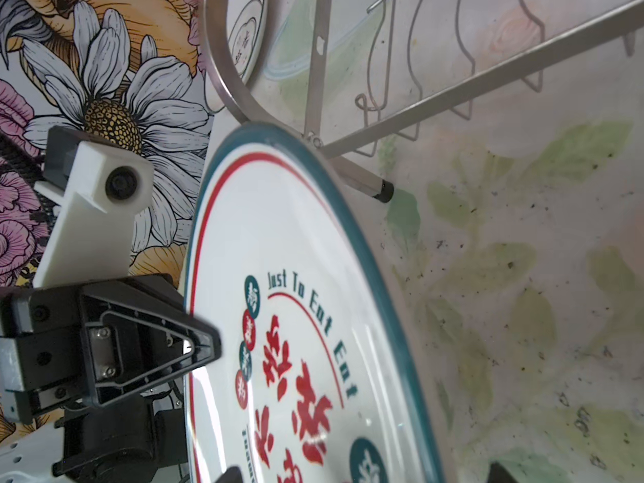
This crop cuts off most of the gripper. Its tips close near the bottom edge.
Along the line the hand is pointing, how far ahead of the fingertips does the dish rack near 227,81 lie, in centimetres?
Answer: 15.1
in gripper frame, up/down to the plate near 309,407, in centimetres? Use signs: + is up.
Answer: +0.6
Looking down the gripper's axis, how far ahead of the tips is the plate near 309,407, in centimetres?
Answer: 2.0
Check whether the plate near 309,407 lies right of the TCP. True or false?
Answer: False
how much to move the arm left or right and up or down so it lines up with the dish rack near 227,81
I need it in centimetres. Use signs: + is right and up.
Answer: [-7.6, +9.6]
